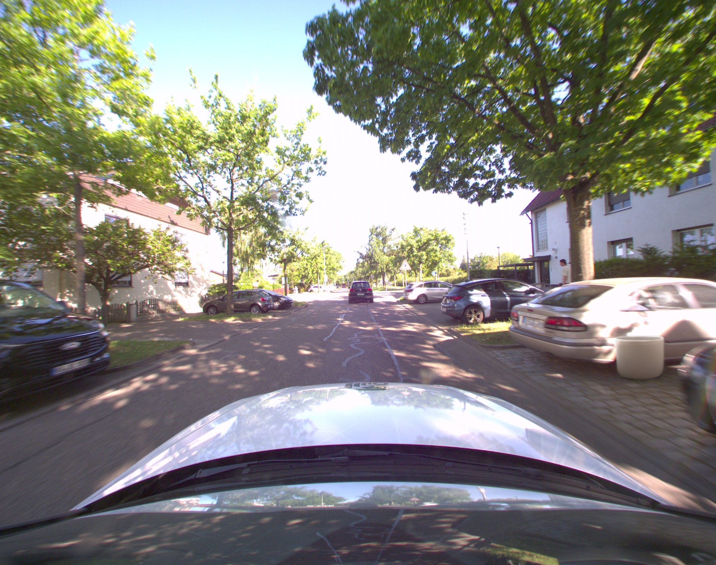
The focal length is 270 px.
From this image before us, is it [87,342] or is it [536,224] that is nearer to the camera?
[87,342]

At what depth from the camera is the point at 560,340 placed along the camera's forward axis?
400 cm

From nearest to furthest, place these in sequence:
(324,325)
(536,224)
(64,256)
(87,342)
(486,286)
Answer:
(87,342) → (486,286) → (324,325) → (64,256) → (536,224)

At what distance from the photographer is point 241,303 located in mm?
15293

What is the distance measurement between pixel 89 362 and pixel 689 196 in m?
20.1

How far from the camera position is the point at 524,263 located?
74.7 feet

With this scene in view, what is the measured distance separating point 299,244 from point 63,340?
57.1 feet

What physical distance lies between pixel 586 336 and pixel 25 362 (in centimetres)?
791

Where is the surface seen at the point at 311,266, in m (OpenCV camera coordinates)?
(-8.95, -2.40, 46.65)

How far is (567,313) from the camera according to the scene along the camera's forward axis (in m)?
4.03

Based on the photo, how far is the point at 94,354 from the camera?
4.49m

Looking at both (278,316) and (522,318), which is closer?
(522,318)

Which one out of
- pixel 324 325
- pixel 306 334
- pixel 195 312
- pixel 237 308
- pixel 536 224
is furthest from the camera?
pixel 536 224

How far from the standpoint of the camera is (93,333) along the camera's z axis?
4451 mm

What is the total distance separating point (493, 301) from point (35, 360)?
10237 mm

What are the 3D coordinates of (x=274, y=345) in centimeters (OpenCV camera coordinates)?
(-234, 168, 710)

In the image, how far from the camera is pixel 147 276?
1736 cm

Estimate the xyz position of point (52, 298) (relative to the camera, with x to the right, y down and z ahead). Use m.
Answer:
(-5.74, 0.31, 4.94)

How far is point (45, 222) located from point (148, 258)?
4874 mm

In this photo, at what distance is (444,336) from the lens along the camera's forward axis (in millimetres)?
7451

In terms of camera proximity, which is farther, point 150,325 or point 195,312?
point 195,312

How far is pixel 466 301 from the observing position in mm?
8870

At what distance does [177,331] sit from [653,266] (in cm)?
1628
